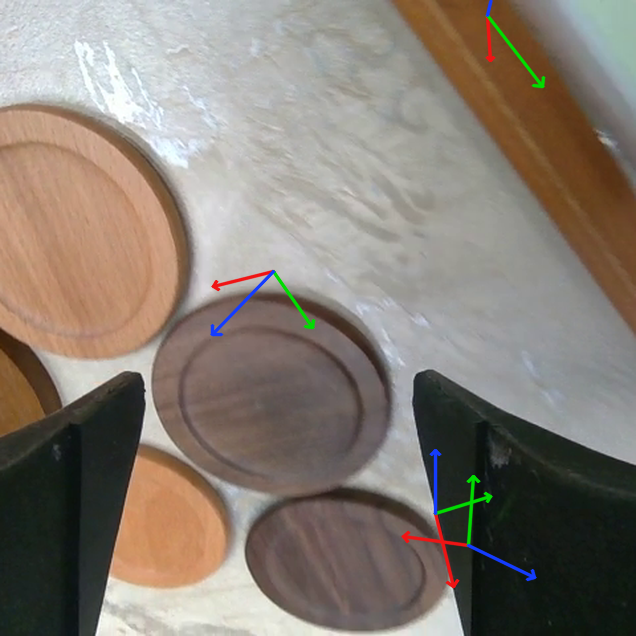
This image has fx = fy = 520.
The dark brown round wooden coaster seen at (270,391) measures 0.09 m across.
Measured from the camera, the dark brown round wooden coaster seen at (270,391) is 0.19 m away.
